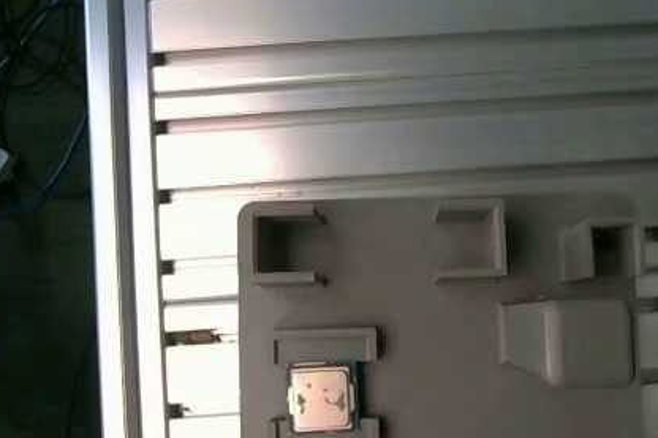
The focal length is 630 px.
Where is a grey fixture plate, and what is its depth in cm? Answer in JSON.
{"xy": [443, 358], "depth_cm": 34.1}
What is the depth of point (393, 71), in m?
0.357
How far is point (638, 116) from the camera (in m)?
0.358
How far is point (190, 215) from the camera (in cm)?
35.0
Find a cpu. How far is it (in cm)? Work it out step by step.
Pixel: (321, 400)
Edge pixels: (288, 398), (355, 398)
Size in pixels = 355 - 288 = 67 px
Real size ~ 3.4 cm
Depth = focal length * real size / size in pixels = 630 * 3.4 / 67 = 32.0 cm
